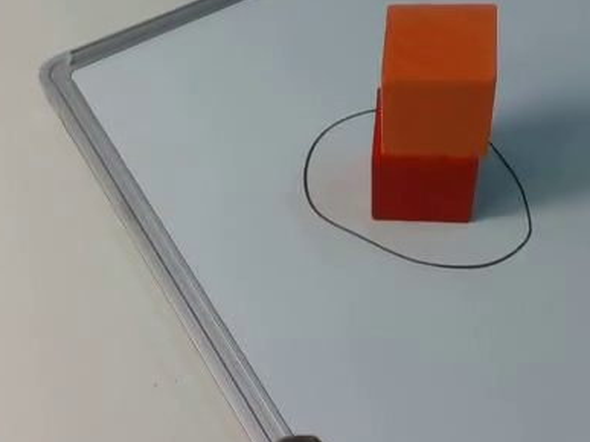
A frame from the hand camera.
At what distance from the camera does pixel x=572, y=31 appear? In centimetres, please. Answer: 56.1
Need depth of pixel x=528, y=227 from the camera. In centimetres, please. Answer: 47.1
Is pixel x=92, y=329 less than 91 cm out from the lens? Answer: Yes.
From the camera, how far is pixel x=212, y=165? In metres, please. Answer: 0.517
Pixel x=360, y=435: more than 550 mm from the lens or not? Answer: No.
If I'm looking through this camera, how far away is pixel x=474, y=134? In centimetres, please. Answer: 42.4
